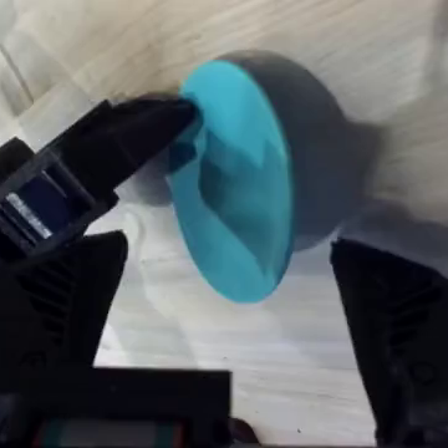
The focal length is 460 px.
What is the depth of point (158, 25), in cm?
22.6
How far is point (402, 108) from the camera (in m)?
0.177
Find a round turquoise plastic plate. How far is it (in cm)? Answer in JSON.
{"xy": [230, 181], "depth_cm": 21.7}
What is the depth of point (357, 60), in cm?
17.7
